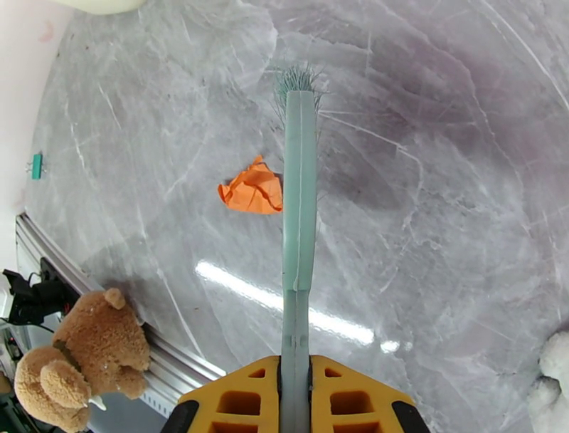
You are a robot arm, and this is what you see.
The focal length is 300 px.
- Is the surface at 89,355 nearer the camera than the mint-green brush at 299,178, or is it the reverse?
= mint-green brush at 299,178
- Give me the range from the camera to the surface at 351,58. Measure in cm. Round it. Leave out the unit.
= 24
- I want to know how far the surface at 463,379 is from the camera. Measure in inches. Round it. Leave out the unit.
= 9
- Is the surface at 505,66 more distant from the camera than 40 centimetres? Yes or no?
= No.
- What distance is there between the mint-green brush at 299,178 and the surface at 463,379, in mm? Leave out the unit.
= 287
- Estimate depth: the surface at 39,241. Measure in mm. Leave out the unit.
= 453
